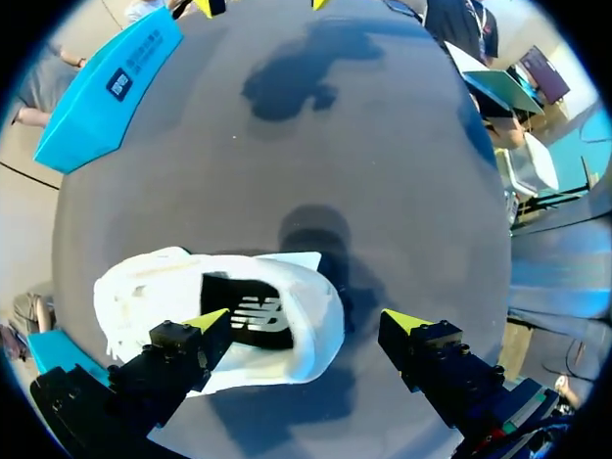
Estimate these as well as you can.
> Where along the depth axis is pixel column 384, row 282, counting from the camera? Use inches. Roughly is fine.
8 inches
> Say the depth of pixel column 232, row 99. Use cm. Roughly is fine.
23 centimetres
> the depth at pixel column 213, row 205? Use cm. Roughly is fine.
21 centimetres
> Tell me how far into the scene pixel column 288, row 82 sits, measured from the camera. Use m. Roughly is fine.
0.24 metres
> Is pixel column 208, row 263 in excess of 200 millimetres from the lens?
No
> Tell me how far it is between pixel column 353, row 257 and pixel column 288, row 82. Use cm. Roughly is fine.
25 centimetres
